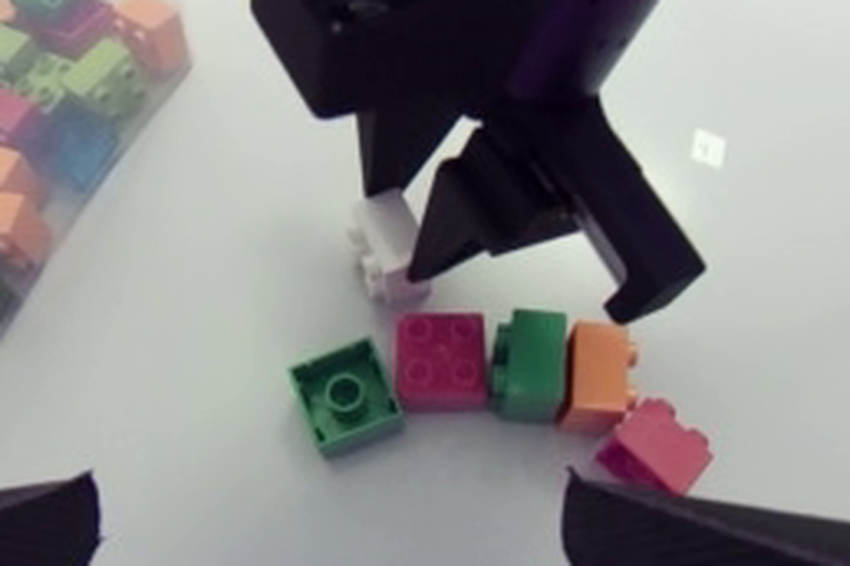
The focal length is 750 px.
Relative to the green brick at <340, 380>, where is the pink brick at <443, 373> along the camera's left/right, up/down and forward/back axes? Use centimeters. Use signs: + is right and up and forward. 3.5, 0.2, -0.3
With the gripper camera view in mind, would the pink brick at <443, 373> be narrower than 2 centimetres? (Y/N) N.
